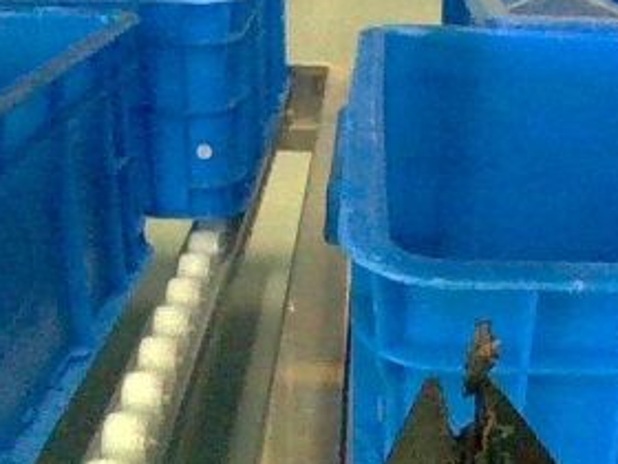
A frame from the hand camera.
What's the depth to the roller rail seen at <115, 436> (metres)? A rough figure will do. approximately 0.45 metres
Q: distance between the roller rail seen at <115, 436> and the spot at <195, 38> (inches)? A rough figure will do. approximately 11 inches
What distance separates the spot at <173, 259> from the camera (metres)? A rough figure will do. approximately 0.70 metres
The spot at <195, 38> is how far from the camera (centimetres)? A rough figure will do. approximately 60 centimetres
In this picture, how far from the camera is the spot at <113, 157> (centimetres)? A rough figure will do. approximately 53 centimetres
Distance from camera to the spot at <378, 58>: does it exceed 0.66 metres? no
